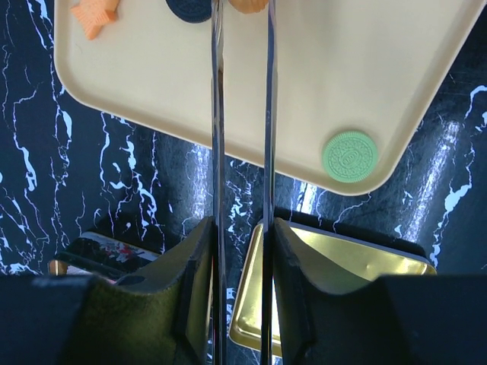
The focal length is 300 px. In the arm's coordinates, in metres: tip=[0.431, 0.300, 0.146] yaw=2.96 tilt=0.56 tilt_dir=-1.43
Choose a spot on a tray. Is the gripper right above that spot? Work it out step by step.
Tray: pixel (364, 65)
Where the gripper would land: (272, 162)
Gap right in the picture: about 0.069 m
Gap up in the picture: about 0.079 m
Picture right, in the arm's axes = (cos(yaw), sin(yaw)) = (cos(2.96), sin(2.96)) = (-0.984, 0.181)
Picture up, in the arm's axes = (-sin(yaw), cos(yaw)) = (-0.181, -0.984)
Move = gap right * picture right + gap up * picture up = 0.069 * (-0.984, 0.181) + 0.079 * (-0.181, -0.984) = (-0.082, -0.065) m
Goal = tip + move = (0.431, 0.300) + (-0.082, -0.065) = (0.349, 0.235) m
Length of the move = sqrt((-0.082)^2 + (-0.065)^2) = 0.105 m
Lined up (within 0.02 m)? 0.105 >= 0.02, so no
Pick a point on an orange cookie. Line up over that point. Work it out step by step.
Orange cookie: pixel (93, 14)
Where the gripper would land: (272, 162)
Gap right in the picture: about -0.144 m
Gap up in the picture: about 0.120 m
Picture right, in the arm's axes = (cos(yaw), sin(yaw)) = (cos(2.96), sin(2.96)) = (-0.984, 0.181)
Picture up, in the arm's axes = (-sin(yaw), cos(yaw)) = (-0.181, -0.984)
Move = gap right * picture right + gap up * picture up = -0.144 * (-0.984, 0.181) + 0.120 * (-0.181, -0.984) = (0.120, -0.144) m
Goal = tip + move = (0.431, 0.300) + (0.120, -0.144) = (0.551, 0.156) m
Length of the move = sqrt(0.120^2 + (-0.144)^2) = 0.187 m
Already lined up (within 0.02 m)? 0.187 >= 0.02, so no
